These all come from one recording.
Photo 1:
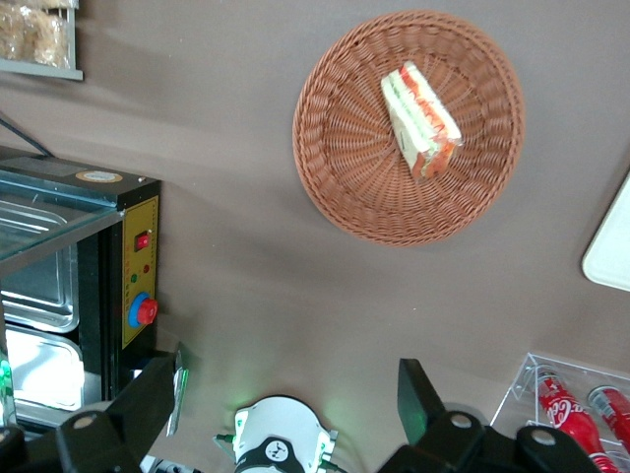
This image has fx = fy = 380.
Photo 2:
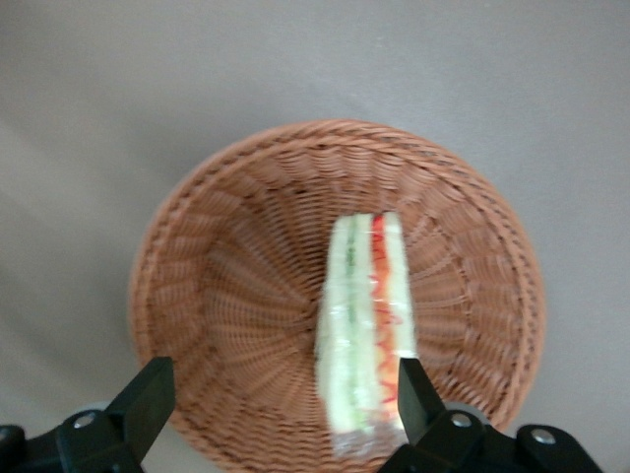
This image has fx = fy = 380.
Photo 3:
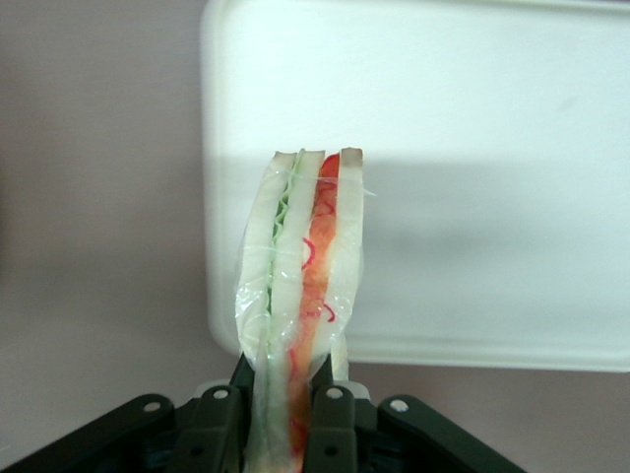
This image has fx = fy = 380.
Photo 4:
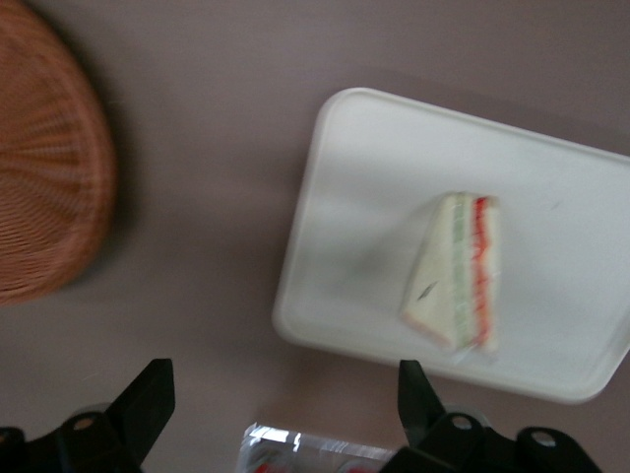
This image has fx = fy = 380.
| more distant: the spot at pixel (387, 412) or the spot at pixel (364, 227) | the spot at pixel (387, 412) |
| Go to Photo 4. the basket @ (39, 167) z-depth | 0.361 metres |
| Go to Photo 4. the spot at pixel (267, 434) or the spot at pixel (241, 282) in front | the spot at pixel (241, 282) |
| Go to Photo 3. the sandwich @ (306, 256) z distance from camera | 0.131 metres |
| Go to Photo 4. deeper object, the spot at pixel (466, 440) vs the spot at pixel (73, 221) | the spot at pixel (73, 221) |
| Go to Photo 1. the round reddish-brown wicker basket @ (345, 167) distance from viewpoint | 0.556 metres |
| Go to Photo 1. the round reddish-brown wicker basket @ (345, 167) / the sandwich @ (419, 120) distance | 0.144 metres |
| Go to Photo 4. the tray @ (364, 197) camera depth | 0.370 metres |
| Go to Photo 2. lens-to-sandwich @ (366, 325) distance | 0.227 metres |
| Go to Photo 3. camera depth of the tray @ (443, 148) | 0.270 metres |
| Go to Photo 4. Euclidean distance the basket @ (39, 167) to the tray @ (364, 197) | 0.311 metres |
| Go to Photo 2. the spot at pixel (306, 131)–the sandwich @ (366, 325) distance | 0.125 metres |
